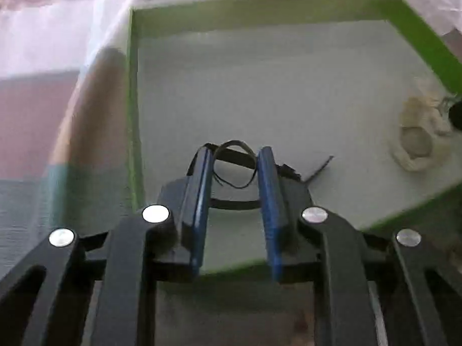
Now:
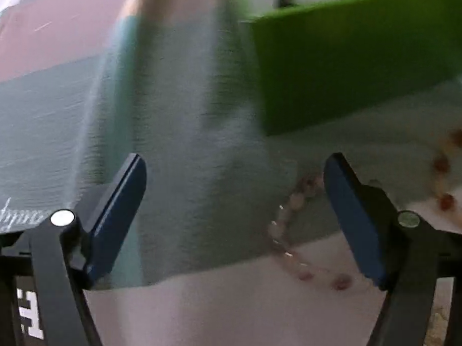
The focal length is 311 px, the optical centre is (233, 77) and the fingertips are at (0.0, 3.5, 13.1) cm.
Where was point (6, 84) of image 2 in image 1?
out of view
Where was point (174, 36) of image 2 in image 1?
[99, 185]
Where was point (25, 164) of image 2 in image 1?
out of view
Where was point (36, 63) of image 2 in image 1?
out of view
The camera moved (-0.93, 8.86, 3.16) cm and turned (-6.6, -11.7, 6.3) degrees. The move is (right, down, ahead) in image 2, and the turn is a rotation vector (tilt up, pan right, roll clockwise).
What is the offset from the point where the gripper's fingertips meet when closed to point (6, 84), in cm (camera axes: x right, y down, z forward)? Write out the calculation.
Same point in image 1: out of view, so can't triangulate
Depth by eye: about 20.2 cm
Right of the camera: about -18.3 cm
Down from the camera: about 0.6 cm
From the fingertips = (right, down, depth) - fingertips = (-18.3, 0.6, 20.2) - (0.0, 3.5, 13.1) = (-18.3, -2.9, 7.1) cm
If I closed now, would that point be between the fingertips? no
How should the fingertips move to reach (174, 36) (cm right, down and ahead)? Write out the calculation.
Same point in image 1: (99, 185)
Lens distortion: too large to triangulate
Depth by eye: about 19.4 cm
Right of the camera = (x - centre x) * depth / focal length = (174 - 233) * 19.4 / 311 = -3.7 cm
Down from the camera = (y - centre y) * depth / focal length = (36 - 77) * 19.4 / 311 = -2.6 cm
From the fingertips = (right, down, depth) - fingertips = (-3.7, -2.6, 19.4) - (0.0, 3.5, 13.1) = (-3.7, -6.1, 6.3) cm
If I closed now, would that point be between the fingertips? no
